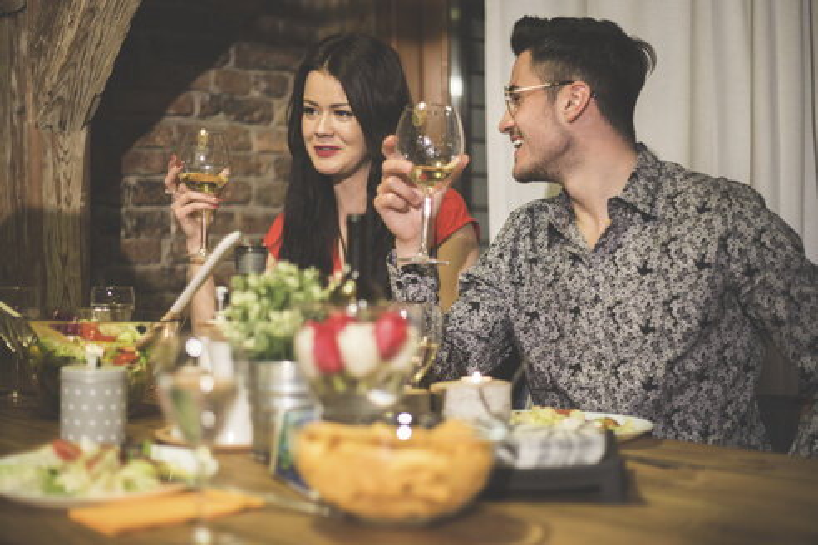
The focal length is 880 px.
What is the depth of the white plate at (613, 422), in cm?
127.7
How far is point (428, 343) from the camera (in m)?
1.295
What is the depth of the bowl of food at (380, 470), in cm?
79.0
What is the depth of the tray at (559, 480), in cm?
93.6
